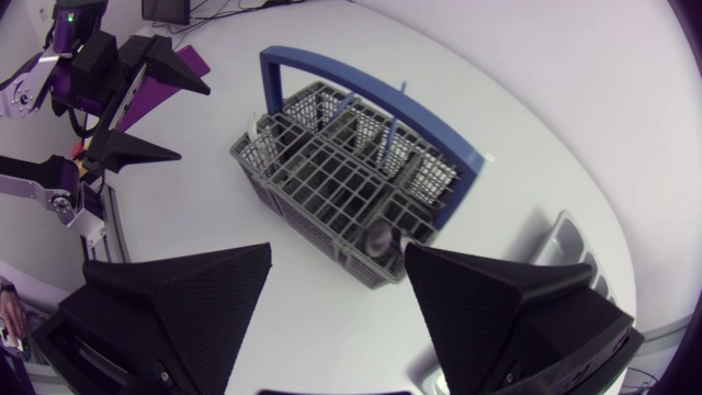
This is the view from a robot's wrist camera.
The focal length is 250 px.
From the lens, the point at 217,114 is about forty-four centimetres away.
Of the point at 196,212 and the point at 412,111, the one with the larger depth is the point at 196,212.
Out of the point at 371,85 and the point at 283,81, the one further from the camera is the point at 283,81.
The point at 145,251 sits thirty centimetres from the camera.
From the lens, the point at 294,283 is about thirty centimetres away.
